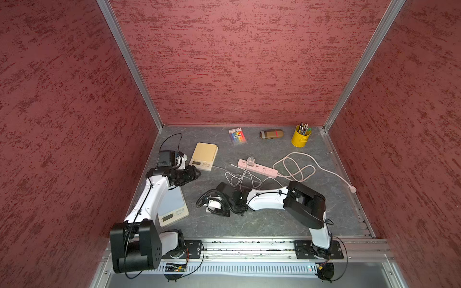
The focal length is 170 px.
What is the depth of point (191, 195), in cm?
91.4
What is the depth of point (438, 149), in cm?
58.1
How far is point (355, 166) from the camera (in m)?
0.983
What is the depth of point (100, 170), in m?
0.720
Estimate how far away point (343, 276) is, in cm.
69.4
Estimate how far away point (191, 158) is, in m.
1.035
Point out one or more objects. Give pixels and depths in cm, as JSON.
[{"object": "pens in cup", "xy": [303, 129], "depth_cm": 99.2}, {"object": "white grey kitchen scale", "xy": [178, 210], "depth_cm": 84.6}, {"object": "yellow pen cup", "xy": [299, 140], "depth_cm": 107.1}, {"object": "brown plaid pencil case", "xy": [272, 133], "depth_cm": 117.7}, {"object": "rainbow highlighter pack", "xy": [237, 136], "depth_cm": 115.1}]
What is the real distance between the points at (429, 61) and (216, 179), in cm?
99.8
